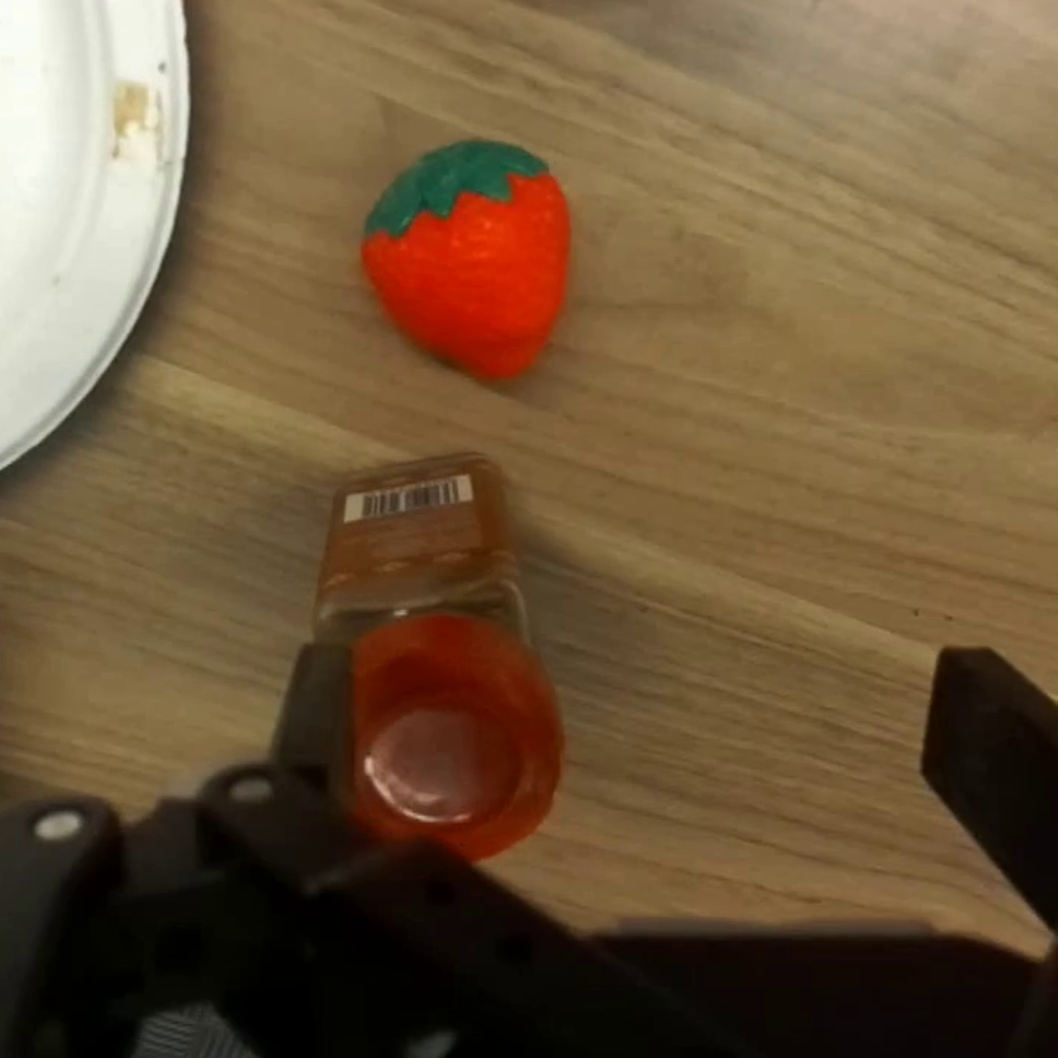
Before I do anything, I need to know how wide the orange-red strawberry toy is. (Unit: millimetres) About 44 millimeters, judging by the image.
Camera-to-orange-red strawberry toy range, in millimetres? I'd say 216 millimeters.
